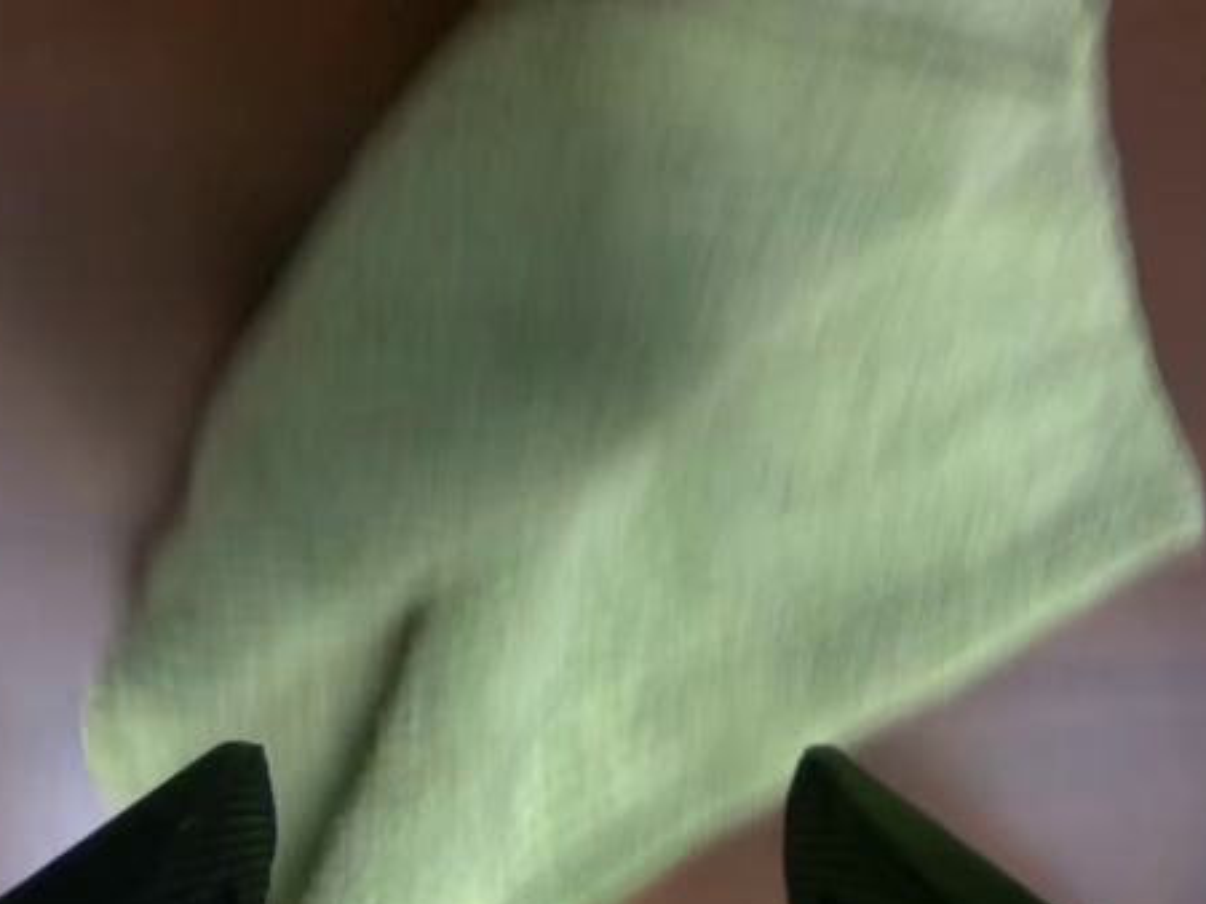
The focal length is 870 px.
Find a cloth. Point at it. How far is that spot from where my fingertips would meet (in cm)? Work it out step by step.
Where the fingertips would meet: at (513, 790), depth ≈ 9.5 cm
Cloth: at (701, 458), depth ≈ 20.3 cm
Ahead = object depth - fingertip depth = 20.3 - 9.5 = 10.8 cm
Right of the fingertips ≈ 4.3 cm
Down from the fingertips ≈ -3.9 cm
Distance = √(ahead² + right² + down²) = √(10.8² + 4.3² + (-3.9)²) = 12.3 cm
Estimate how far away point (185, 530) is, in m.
0.166
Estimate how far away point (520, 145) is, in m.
0.176
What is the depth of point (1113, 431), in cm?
25.0
